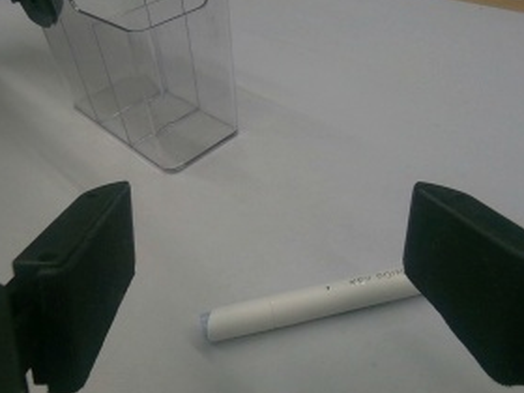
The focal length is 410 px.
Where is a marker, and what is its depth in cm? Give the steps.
Location: (305, 307)
Edge pixels: (307, 289), (314, 318)
Size in pixels = sqrt((314 - 307)^2 + (318 - 289)^2) = 30 px
Physical size ≈ 1.1 cm
Distance = focal length * physical size / size in pixels = 410 * 1.1 / 30 = 15.0 cm
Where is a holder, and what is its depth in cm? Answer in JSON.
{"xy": [145, 60], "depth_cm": 19.3}
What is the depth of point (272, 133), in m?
0.264
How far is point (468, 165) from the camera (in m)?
0.227
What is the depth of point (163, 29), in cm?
18.9
